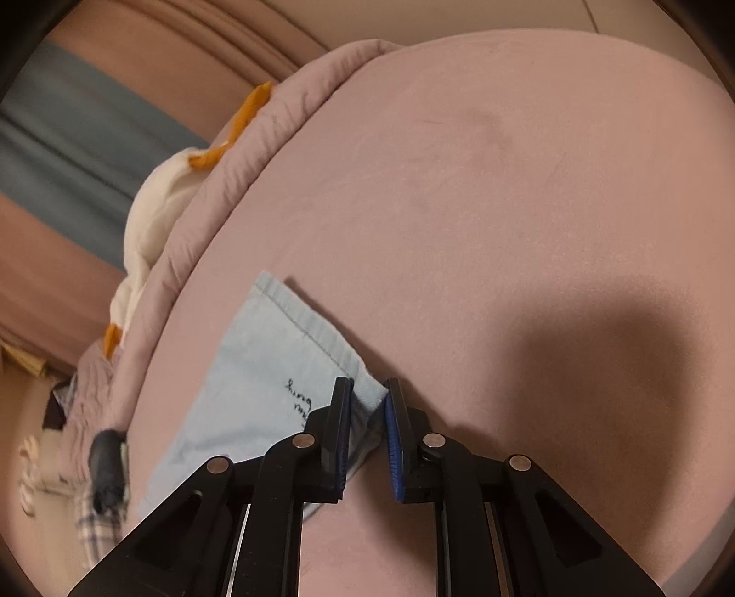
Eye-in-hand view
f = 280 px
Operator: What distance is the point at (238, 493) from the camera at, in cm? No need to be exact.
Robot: about 6 centimetres
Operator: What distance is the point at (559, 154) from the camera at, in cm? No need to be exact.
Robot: about 10 centimetres
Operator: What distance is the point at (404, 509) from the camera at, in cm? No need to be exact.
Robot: about 9 centimetres
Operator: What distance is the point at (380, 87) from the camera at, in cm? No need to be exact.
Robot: about 27 centimetres
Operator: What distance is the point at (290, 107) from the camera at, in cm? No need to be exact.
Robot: about 42 centimetres
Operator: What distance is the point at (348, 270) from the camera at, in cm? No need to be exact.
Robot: about 17 centimetres
